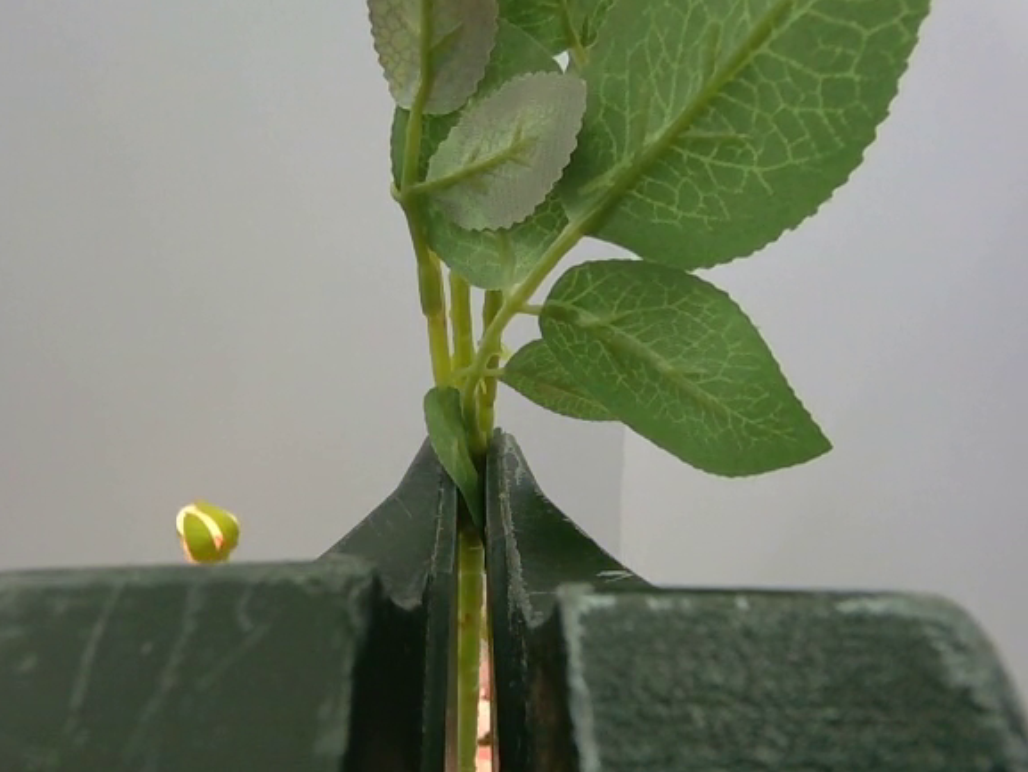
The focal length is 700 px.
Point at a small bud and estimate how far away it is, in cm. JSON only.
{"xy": [207, 532], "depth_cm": 32.0}
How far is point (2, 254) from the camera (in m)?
0.418
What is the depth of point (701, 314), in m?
0.103
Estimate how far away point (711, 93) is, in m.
0.087
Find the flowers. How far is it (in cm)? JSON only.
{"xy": [644, 122], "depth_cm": 9.3}
